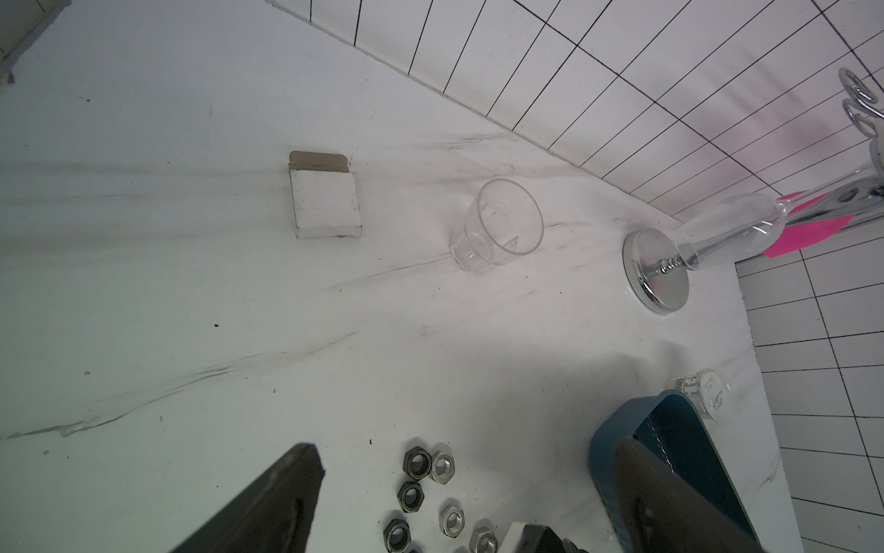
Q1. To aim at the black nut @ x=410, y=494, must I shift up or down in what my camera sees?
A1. Down, in the camera frame.

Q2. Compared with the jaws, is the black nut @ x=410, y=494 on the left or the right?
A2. Should be left.

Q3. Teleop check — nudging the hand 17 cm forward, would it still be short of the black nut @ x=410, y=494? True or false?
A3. false

